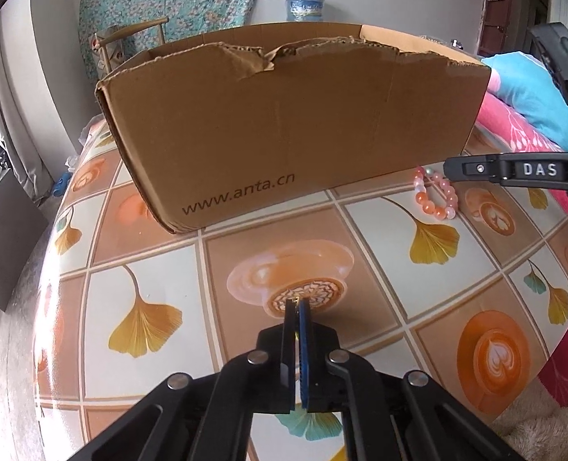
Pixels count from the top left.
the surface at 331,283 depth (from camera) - 13.6 centimetres
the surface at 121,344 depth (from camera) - 11.4 centimetres
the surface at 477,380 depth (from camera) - 8.8 centimetres
